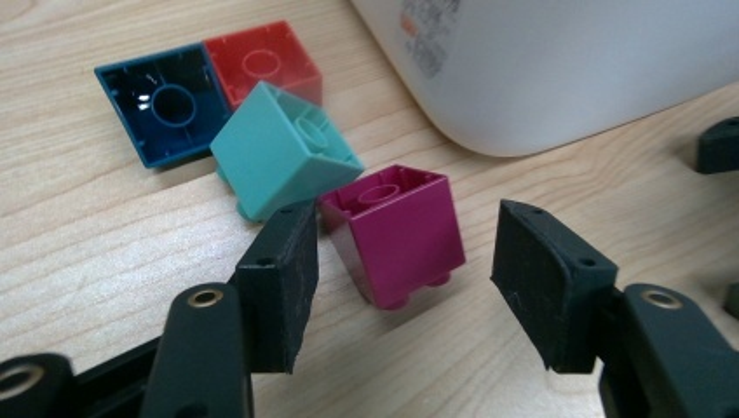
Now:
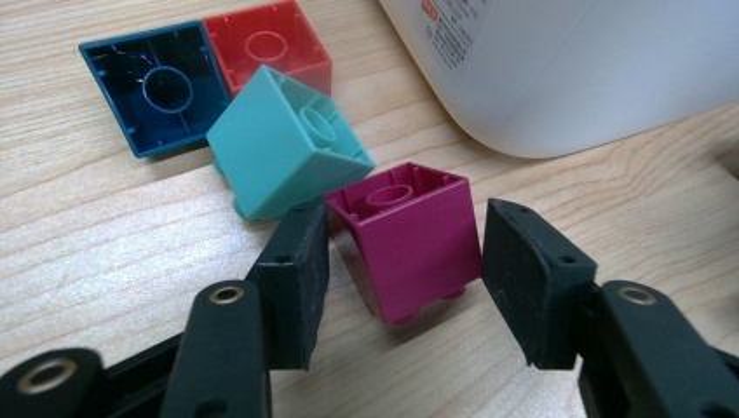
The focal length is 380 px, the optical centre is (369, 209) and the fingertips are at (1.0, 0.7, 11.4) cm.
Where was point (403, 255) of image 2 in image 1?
[392, 246]
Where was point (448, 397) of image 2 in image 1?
[438, 374]
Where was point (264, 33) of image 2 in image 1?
[259, 52]
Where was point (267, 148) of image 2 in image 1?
[267, 155]
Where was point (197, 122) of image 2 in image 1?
[200, 134]
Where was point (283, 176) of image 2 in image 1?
[282, 180]
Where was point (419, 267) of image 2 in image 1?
[407, 256]
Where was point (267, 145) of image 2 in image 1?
[267, 152]
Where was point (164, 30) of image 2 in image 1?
[170, 52]
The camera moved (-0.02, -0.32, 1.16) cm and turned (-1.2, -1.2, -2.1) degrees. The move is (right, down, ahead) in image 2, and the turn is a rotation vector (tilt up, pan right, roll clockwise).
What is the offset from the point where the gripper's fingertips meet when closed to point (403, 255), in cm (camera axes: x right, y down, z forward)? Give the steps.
In image 1: (392, 246)
Lens distortion: small
With the camera's turn undone = (392, 246) rotated by (1.2, 1.2, 2.1) degrees = (399, 239)
Parallax in y = 239 - 255 = -16 px
Pixels from centre = 239 - 209 = 30 px
Depth = (focal length * move down - pixels from centre * move ahead) / parallax = (380 * (-0.32) - 30 * 1.16) / (-16) = (-121.6 - 34.8) / (-16) = -156.4 / (-16) = 9.8 cm
Right of the camera = (x - centre x) * depth / focal length = (403 - 369) * 9.8 / 380 = 0.9 cm
Down from the camera = (y - centre y) * depth / focal length = (255 - 209) * 9.8 / 380 = 1.2 cm
From the fingertips = (right, down, depth) - fingertips = (0.9, 1.2, 9.8) - (1.0, 0.7, 11.4) = (-0.1, 0.5, -1.6) cm
Between the fingers? yes
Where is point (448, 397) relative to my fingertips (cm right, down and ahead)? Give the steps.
In image 1: (438, 374)
Lens distortion: small
With the camera's turn undone = (438, 374) rotated by (1.2, 1.2, 2.1) degrees = (440, 368)
Parallax in y = 368 - 397 = -29 px
Pixels from centre = 368 - 209 = 159 px
Depth = (focal length * move down - pixels from centre * move ahead) / parallax = (380 * (-0.32) - 159 * 1.16) / (-29) = (-121.6 - 184.44) / (-29) = -306.04 / (-29) = 10.6 cm
Right of the camera = (x - centre x) * depth / focal length = (448 - 369) * 10.6 / 380 = 2.2 cm
Down from the camera = (y - centre y) * depth / focal length = (397 - 209) * 10.6 / 380 = 5.2 cm
From the fingertips = (right, down, depth) - fingertips = (2.2, 5.2, 10.6) - (1.0, 0.7, 11.4) = (1.2, 4.5, -0.8) cm
Between the fingers? no
